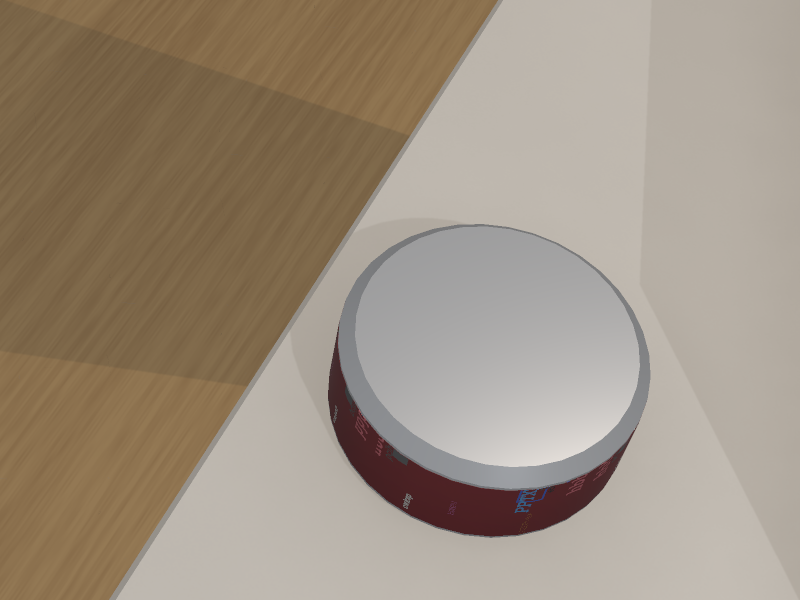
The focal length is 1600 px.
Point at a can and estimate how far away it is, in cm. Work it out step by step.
Pixel: (486, 379)
Edges: (335, 343), (639, 419)
Span in pixels = sqrt((639 - 335)^2 + (419 - 343)^2) = 313 px
Physical span ≈ 8.3 cm
Depth = focal length * physical span / span in pixels = 1600 * 8.3 / 313 = 42.4 cm
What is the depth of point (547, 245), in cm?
44.7
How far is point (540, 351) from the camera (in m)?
0.425
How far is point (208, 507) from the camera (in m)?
0.424
